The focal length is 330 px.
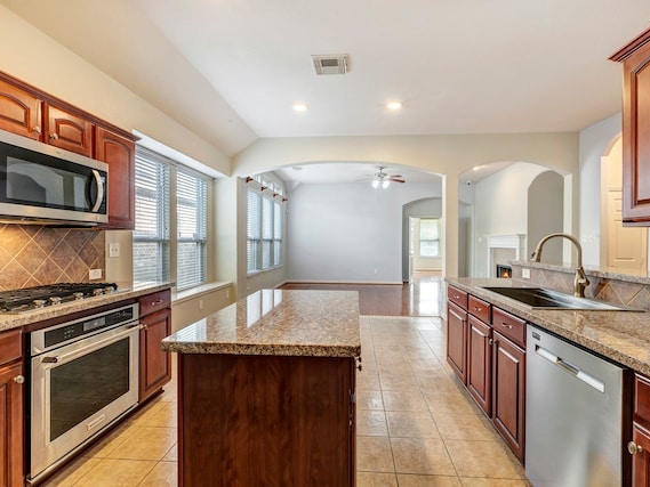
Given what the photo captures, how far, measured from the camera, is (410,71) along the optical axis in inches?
127

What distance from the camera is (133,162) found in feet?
8.78

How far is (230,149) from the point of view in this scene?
5.03 meters

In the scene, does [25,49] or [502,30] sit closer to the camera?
[25,49]

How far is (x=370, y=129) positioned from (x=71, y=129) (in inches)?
145

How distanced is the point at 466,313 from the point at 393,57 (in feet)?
7.57

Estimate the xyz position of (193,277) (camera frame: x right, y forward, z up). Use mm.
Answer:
(-1859, 4742, -485)

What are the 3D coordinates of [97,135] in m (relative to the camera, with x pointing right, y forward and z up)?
(-1.56, 2.31, 0.75)

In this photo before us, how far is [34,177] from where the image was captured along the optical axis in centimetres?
180

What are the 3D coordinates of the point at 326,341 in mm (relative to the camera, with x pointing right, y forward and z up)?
(5, 1222, -360)

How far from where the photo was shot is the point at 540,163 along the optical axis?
197 inches

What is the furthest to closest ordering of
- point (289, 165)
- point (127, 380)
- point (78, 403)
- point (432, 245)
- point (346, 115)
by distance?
1. point (432, 245)
2. point (289, 165)
3. point (346, 115)
4. point (127, 380)
5. point (78, 403)

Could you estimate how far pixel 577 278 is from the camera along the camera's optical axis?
2.08 m

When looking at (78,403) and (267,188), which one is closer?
(78,403)

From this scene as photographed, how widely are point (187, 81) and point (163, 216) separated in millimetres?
1524

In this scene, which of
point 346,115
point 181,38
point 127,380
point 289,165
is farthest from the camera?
point 289,165

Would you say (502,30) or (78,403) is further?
(502,30)

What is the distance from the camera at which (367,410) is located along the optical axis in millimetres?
2541

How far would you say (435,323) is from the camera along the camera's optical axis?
5050 mm

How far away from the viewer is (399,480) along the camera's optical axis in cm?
180

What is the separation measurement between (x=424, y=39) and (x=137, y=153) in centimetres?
292

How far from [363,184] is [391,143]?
432 centimetres

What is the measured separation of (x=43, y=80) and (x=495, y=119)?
15.5 ft
